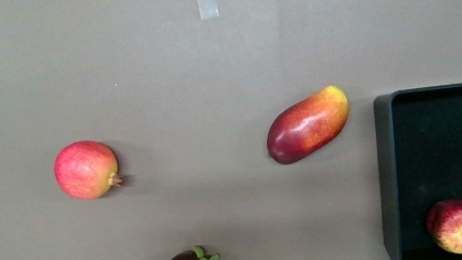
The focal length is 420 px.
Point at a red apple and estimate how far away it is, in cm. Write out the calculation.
Position in the image: (460, 227)
Edges: (459, 199), (459, 253)
Size in pixels = 253 - 199 = 54 px
Physical size: about 6.8 cm
Distance = focal length * physical size / size in pixels = 420 * 6.8 / 54 = 52.9 cm
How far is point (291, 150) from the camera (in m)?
0.516
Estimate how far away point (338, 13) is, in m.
0.540
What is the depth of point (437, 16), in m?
0.536
